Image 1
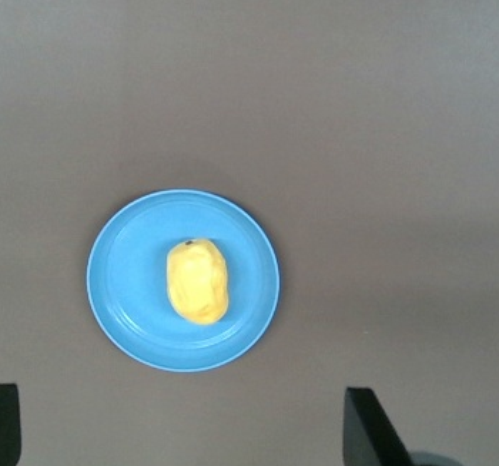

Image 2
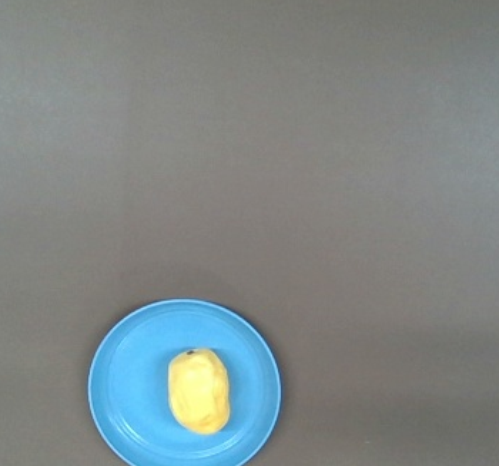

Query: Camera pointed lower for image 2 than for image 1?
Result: no
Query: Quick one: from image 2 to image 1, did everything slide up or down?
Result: up
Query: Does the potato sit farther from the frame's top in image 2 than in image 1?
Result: yes
